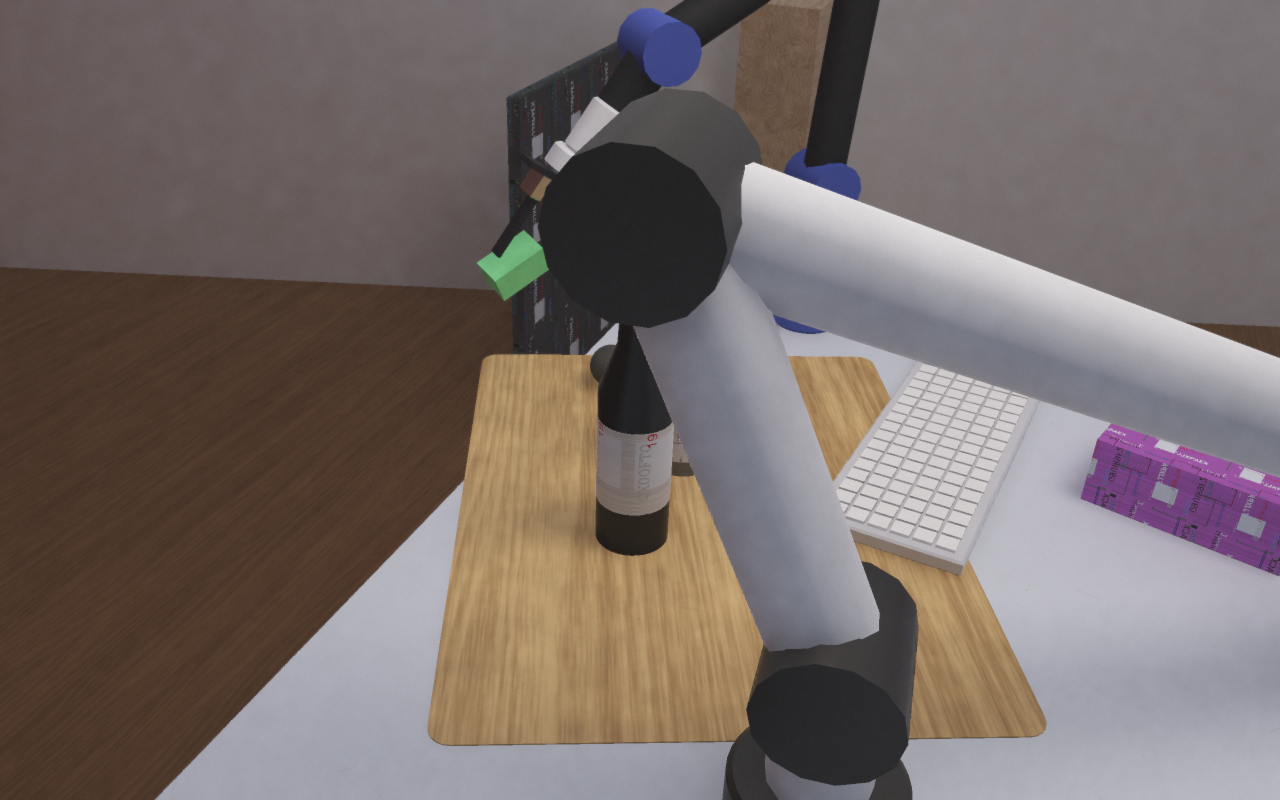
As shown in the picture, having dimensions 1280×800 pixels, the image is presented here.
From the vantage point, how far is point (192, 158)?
339.0 cm

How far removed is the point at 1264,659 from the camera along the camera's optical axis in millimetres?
823

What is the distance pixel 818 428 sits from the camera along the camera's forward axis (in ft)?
3.553

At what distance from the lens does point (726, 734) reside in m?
0.741

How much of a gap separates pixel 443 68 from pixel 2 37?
1276 millimetres

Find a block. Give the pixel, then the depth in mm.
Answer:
[514,266], 1092 mm

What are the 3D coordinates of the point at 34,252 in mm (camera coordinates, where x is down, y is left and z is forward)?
(-470, 1929, 3567)

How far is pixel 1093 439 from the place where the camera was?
3.559 ft

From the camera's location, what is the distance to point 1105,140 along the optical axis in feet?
10.688

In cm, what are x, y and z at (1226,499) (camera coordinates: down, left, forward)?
(8.1, -47.8, 91.2)

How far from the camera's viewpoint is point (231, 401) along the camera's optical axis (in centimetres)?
292.0

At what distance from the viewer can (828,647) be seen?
58.2 cm

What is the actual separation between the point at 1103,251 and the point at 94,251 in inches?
124.25

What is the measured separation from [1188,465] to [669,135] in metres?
0.656

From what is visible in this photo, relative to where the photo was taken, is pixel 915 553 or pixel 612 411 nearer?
pixel 612 411

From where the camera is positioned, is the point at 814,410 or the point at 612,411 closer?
the point at 612,411

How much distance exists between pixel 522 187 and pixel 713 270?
62.1cm

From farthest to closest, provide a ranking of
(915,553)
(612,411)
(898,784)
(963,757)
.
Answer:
(915,553), (612,411), (963,757), (898,784)
